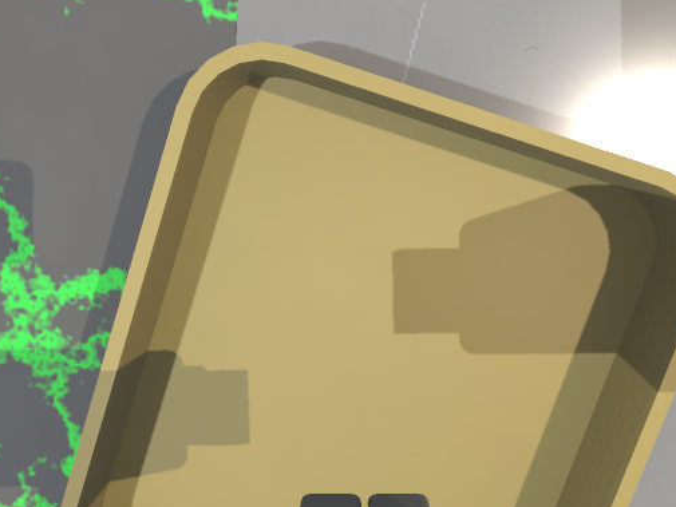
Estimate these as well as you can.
The spot at 47,377 lies at a distance from the tray at 384,325 of about 12 centimetres.
The tray at 384,325 sits 20 centimetres from the camera.
Between the spot at 508,466 and the spot at 672,434, the distance is 6 centimetres.
Straight-line distance, the spot at 8,349 to the spot at 109,476: 6 centimetres.
The spot at 593,220 lies at roughly 19 centimetres from the camera.
